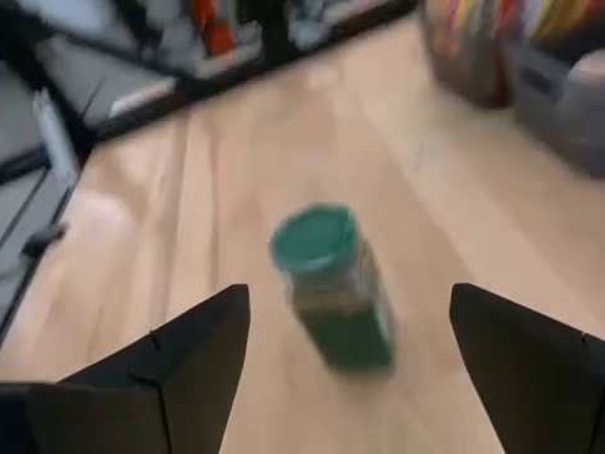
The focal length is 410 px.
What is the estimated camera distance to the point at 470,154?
349mm

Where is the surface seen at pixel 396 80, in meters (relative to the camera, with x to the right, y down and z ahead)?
(0.112, -0.174, 0.481)

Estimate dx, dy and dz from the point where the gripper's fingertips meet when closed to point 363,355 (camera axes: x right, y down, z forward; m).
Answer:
(0.024, 0.056, 0.128)

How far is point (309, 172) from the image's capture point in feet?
1.364

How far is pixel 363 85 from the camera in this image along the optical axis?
0.499 meters

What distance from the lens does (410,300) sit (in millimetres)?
275

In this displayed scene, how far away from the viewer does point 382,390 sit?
241 mm

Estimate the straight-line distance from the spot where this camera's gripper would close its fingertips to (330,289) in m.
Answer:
0.088

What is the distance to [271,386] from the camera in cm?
26.9

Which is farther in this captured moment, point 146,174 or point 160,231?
point 146,174

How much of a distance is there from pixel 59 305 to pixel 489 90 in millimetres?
475

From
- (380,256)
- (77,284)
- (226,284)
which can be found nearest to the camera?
(380,256)

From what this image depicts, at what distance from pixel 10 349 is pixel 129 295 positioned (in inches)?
5.15

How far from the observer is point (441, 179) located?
342mm

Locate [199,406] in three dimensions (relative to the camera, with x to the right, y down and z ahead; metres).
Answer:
(-0.018, 0.032, 0.073)

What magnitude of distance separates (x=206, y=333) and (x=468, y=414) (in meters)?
0.195

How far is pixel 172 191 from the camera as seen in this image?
48.8cm

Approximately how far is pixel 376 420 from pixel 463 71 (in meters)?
0.346

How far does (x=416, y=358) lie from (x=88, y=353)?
27.7cm

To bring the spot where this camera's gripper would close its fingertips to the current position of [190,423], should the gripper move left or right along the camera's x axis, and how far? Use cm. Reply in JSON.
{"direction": "left", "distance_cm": 3.1}

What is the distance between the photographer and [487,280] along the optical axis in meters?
0.264

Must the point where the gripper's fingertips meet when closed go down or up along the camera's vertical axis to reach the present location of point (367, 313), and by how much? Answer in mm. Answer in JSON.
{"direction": "down", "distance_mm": 26}

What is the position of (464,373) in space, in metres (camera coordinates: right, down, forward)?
(0.093, 0.084, 0.230)

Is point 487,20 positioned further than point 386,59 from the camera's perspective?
No

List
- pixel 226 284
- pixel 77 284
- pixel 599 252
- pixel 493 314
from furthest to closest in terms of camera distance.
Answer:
pixel 77 284 → pixel 226 284 → pixel 599 252 → pixel 493 314

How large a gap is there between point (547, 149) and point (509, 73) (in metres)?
0.087

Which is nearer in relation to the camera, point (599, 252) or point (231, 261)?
point (599, 252)
